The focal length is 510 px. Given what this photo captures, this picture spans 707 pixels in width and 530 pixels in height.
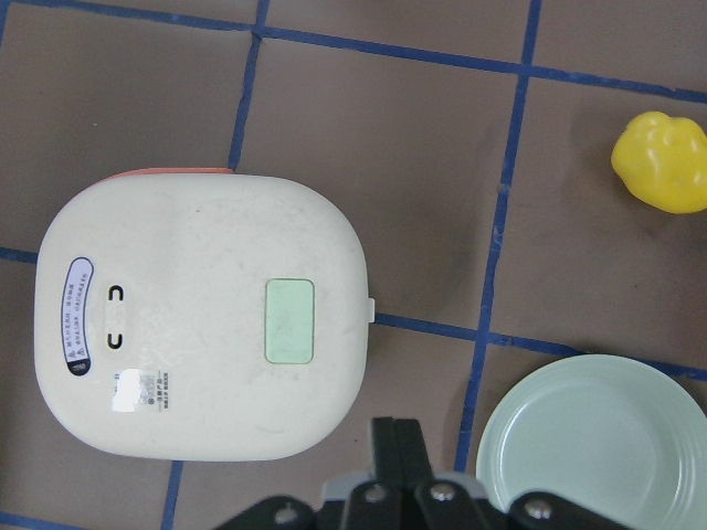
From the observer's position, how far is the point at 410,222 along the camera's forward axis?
0.459 m

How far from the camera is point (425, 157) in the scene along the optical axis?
460 mm

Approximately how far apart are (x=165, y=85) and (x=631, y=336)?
1.566 feet

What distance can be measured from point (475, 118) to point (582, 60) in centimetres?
10.9

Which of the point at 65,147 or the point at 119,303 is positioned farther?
the point at 65,147

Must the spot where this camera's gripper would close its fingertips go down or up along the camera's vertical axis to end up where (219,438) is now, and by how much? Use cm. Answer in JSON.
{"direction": "down", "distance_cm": 3.6}

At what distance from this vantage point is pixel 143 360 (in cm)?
27.3

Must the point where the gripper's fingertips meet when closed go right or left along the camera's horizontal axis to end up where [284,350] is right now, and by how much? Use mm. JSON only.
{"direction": "left", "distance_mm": 51}

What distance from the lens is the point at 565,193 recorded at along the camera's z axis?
0.453 metres

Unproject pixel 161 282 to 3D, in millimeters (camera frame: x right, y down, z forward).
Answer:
(-106, 11, 274)

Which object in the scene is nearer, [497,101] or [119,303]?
[119,303]

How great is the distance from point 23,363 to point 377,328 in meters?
0.328

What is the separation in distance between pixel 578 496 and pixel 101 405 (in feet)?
1.271

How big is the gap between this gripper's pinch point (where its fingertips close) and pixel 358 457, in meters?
0.317

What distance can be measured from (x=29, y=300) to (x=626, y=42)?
23.32 inches

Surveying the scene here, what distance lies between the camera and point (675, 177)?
15.95 inches

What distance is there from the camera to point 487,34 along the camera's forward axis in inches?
18.12

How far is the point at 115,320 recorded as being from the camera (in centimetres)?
27.4

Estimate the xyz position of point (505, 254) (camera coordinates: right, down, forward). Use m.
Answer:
(0.129, -0.006, 0.454)

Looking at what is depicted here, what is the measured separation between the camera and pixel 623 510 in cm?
43.7

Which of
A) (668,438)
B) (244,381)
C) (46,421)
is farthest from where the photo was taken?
(46,421)

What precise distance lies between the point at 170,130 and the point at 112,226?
0.722 feet

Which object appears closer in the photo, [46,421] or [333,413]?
[333,413]

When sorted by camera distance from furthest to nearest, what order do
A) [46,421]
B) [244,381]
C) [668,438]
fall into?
[46,421]
[668,438]
[244,381]

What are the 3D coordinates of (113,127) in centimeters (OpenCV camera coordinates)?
(-22.8, -12.4, 47.1)

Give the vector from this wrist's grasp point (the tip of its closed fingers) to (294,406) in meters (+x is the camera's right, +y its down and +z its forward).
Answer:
(-0.046, 0.018, 0.115)

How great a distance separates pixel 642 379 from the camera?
0.427m
